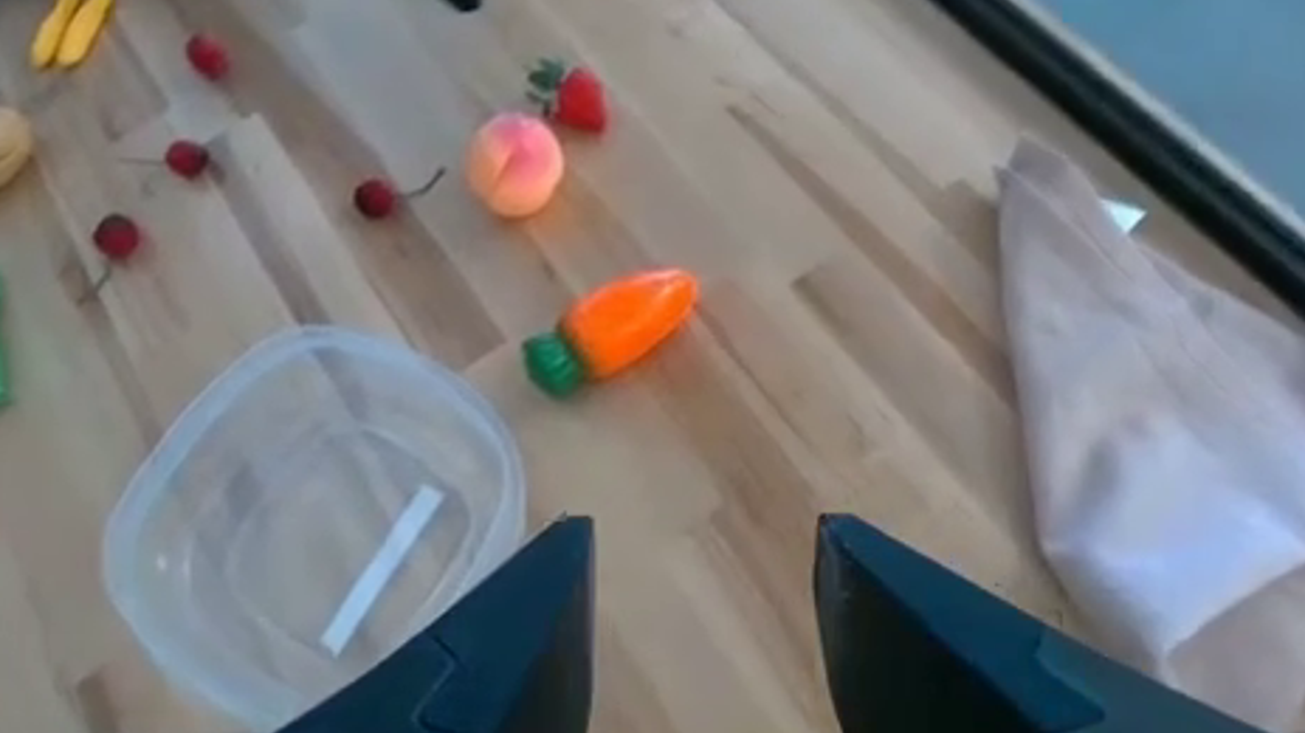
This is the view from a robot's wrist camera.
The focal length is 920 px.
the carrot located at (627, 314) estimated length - 9.5 centimeters
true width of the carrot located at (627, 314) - 3.8 centimeters
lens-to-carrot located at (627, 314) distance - 44.8 centimeters
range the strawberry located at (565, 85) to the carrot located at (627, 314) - 15.7 centimeters
